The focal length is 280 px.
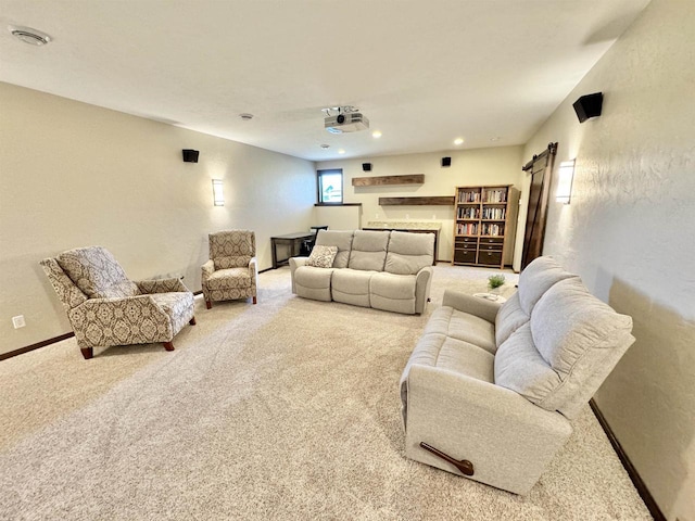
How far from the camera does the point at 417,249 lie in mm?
3885

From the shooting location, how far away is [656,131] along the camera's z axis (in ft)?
4.94

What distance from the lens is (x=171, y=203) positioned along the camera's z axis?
3.94 m

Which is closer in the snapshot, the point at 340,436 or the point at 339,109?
the point at 340,436

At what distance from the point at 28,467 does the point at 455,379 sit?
231 centimetres

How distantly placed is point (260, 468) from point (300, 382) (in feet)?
2.39

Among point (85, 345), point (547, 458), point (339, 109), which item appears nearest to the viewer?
point (547, 458)

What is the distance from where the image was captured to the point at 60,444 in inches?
65.7

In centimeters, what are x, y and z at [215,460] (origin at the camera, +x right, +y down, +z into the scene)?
(-73, 111, 155)

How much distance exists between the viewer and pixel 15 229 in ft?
8.55

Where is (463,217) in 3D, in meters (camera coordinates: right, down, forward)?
(2.52, -0.93, 6.12)

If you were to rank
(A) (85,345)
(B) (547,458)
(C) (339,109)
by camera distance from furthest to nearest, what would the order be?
(C) (339,109) > (A) (85,345) > (B) (547,458)

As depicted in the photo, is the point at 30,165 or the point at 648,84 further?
the point at 30,165

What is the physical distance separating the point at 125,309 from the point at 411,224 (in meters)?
5.62

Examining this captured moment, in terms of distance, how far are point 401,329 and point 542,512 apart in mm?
1914

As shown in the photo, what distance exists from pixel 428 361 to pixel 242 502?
116 centimetres

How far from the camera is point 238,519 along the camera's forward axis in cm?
127

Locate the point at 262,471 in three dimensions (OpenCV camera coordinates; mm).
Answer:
(-451, 1119, 1490)

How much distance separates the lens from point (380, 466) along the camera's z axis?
4.95ft

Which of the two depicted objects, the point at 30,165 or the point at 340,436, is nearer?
the point at 340,436

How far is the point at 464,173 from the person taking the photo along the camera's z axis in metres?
6.12

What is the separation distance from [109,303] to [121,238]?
1259 mm

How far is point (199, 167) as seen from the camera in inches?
170
